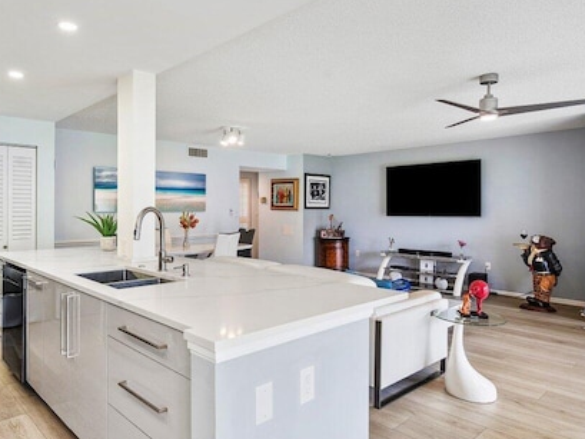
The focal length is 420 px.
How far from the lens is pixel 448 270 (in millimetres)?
7302

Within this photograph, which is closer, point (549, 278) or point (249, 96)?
point (249, 96)

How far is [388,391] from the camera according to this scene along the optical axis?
10.5 feet

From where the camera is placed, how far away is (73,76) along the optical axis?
310cm

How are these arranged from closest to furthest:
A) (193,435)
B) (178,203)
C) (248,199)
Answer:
1. (193,435)
2. (178,203)
3. (248,199)

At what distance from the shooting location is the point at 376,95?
414 cm

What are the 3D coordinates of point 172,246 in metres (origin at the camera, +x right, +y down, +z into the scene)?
(-1.89, 0.42, 6.38)

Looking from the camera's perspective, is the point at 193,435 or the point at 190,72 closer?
the point at 193,435

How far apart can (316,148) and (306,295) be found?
5918mm

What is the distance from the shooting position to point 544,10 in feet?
8.22

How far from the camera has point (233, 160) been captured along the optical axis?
7.70 m

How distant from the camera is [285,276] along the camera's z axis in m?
2.55

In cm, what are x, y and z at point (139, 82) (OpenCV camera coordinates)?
(-118, -106, 310)

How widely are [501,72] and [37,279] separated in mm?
3685

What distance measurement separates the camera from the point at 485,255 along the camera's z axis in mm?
7104

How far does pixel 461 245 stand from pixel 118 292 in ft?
20.7

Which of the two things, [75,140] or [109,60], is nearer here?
[109,60]

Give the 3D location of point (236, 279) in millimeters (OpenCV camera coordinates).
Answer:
(-321, 335, 2336)

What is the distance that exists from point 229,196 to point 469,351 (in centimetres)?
473

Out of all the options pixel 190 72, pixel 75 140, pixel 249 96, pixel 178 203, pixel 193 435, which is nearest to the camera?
pixel 193 435

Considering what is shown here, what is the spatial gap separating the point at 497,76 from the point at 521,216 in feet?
12.4

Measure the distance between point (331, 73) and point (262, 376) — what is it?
2704mm

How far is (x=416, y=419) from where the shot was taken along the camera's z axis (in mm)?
2779
